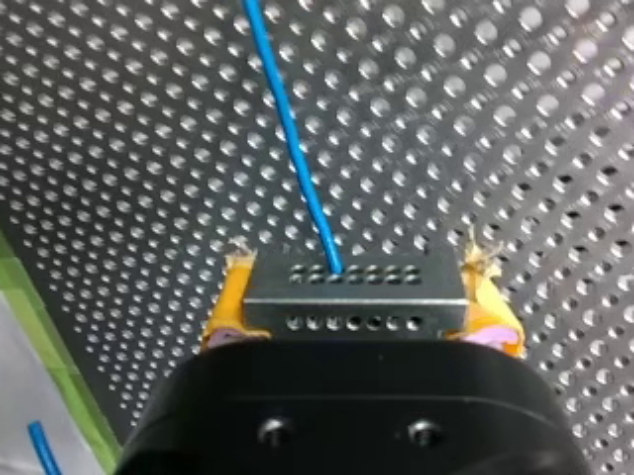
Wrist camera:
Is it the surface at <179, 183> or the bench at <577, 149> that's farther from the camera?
Comparing the surface at <179, 183> with the bench at <577, 149>, the object at greater depth is the surface at <179, 183>.
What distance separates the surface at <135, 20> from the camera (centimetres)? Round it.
The z-distance from the camera to the surface at <135, 20> is 34 cm.
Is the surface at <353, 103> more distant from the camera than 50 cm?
no
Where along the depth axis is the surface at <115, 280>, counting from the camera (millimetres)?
Seen from the camera, the surface at <115, 280> lies at a depth of 451 mm.
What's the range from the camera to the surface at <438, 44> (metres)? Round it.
The range from the camera to the surface at <438, 44> is 0.28 m.
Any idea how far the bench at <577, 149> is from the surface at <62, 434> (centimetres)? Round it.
The vector from the bench at <577, 149> to the surface at <62, 434> has a length of 54 cm.
